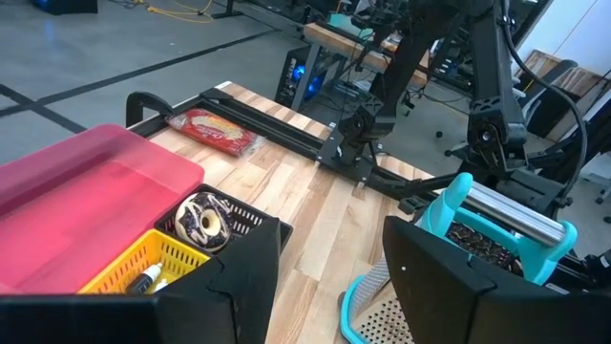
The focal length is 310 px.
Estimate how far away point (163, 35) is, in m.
3.309
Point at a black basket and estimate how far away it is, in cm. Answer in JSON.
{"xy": [249, 218], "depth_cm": 46.6}
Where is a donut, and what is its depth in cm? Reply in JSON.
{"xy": [202, 219], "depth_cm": 41.4}
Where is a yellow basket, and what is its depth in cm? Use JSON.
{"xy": [156, 248], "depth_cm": 38.4}
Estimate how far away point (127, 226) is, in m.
0.431
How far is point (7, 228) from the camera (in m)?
0.377
